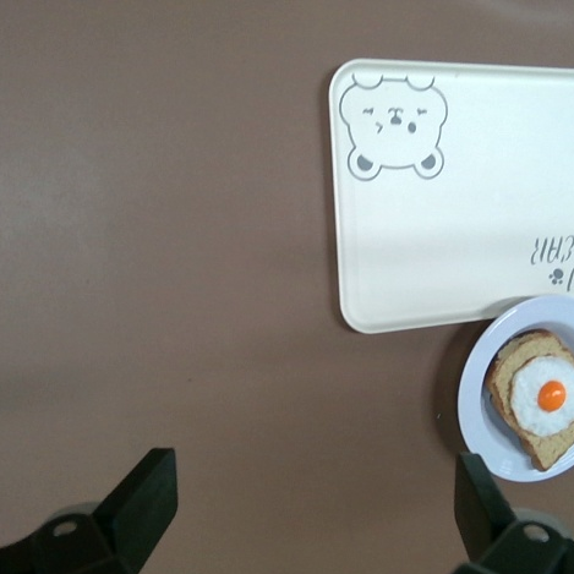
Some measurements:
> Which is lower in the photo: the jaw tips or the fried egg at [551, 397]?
the jaw tips
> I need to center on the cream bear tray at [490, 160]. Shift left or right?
right
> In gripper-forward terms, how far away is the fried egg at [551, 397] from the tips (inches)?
13.9
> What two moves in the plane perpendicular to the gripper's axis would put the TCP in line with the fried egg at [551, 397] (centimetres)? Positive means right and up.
(+23.6, -7.8)
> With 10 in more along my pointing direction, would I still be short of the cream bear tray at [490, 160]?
yes
